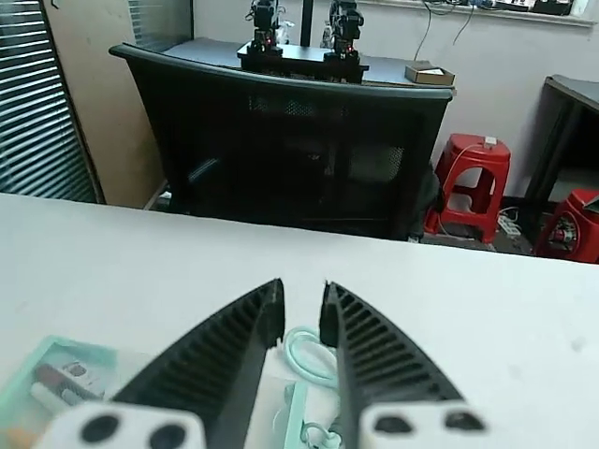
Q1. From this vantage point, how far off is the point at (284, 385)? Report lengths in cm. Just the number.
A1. 34.6

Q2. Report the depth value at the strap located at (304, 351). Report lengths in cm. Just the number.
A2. 37.9

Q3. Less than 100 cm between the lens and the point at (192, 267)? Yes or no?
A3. yes

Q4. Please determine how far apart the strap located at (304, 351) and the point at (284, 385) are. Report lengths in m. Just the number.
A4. 0.042

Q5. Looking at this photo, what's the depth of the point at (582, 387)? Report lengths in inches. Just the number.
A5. 14.6

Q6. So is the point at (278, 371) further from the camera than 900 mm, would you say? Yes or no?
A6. no

